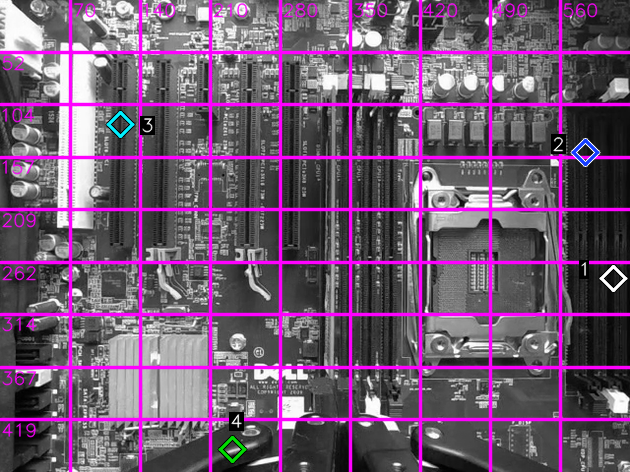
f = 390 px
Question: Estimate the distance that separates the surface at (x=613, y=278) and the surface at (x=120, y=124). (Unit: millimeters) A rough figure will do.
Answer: 257 millimeters

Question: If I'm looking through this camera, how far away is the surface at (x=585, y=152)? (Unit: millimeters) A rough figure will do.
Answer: 195 millimeters

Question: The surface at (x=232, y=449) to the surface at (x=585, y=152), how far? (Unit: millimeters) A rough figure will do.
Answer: 211 millimeters

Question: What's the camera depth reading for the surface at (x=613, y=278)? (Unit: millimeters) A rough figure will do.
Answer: 194 millimeters

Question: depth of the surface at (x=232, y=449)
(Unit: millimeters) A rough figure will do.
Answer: 83 millimeters

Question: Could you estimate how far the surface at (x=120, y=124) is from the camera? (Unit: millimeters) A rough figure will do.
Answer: 186 millimeters

